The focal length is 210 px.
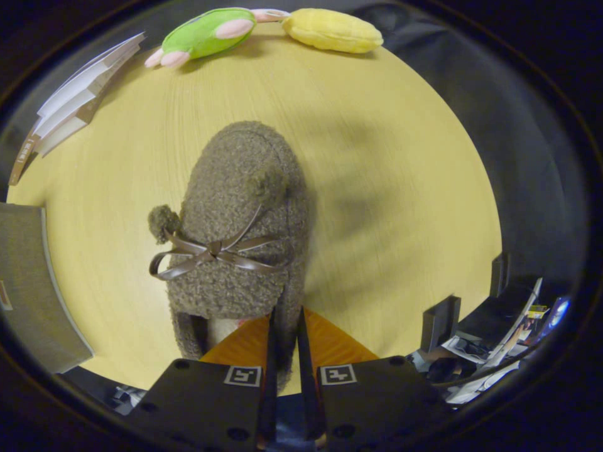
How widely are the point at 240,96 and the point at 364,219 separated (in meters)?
0.207

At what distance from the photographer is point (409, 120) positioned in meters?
0.210

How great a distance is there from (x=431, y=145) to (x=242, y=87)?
0.248 meters

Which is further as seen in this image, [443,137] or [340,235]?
[443,137]

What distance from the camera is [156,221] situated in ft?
0.280

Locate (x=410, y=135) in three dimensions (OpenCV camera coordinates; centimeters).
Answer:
(13.6, -12.8, 20.6)

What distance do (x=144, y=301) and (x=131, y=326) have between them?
49 mm

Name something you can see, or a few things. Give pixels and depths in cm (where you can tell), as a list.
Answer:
- fuzzy brown slipper [241,226]: 9.1 cm
- shiny brown bow [212,252]: 8.3 cm
- yellow wooden table [397,207]: 19.0 cm
- grey box [24,285]

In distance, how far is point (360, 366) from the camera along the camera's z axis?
0.060 meters

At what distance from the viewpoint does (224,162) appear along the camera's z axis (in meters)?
0.104

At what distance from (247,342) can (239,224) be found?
0.227 feet

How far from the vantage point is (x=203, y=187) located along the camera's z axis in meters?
0.100

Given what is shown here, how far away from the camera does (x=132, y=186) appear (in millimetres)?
157

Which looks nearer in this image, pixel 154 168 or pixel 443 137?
pixel 154 168

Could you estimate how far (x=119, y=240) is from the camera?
14.8 cm

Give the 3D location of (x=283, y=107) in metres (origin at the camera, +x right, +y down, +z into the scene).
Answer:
(-0.017, -0.149, 0.188)

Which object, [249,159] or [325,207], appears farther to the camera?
[325,207]

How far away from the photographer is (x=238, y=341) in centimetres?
8.6
